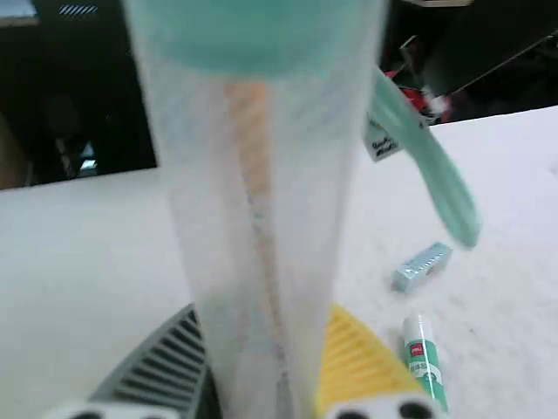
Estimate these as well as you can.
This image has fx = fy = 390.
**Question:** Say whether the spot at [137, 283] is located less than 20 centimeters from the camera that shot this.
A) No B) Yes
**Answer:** A

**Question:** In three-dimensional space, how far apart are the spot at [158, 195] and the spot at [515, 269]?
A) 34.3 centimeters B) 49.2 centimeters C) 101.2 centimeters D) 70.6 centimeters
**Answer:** A

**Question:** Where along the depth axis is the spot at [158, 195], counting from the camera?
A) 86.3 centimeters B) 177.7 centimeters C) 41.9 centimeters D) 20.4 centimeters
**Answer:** C

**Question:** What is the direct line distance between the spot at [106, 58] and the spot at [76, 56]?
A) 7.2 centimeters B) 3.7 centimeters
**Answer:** B

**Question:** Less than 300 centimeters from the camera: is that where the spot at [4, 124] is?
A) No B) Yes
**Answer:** B

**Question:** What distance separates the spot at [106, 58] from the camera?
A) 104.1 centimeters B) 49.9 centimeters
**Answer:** B

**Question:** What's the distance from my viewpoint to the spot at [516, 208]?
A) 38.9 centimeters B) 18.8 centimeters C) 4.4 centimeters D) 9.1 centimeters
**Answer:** A

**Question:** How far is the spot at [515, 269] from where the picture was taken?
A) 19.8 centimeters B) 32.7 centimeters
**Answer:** B

